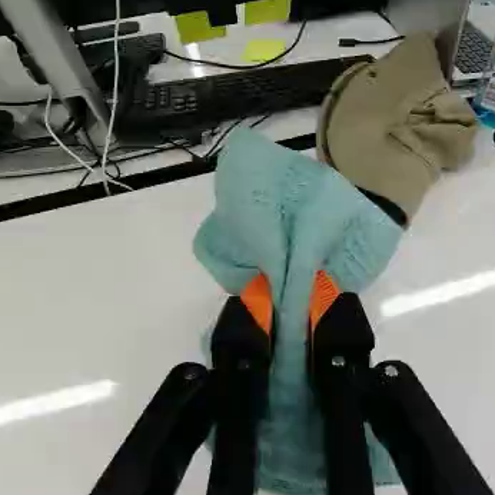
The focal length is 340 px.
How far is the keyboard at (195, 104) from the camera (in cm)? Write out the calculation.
Real span ≈ 31.1 cm
Endpoints: (122, 115), (331, 84)
Apparent span = sqrt((331 - 122)^2 + (115 - 84)^2) = 211 px
Depth = focal length * real span / apparent span = 340 * 31.1 / 211 = 50.1 cm
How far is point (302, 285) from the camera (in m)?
0.141
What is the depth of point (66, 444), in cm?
26.5
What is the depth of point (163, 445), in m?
0.100
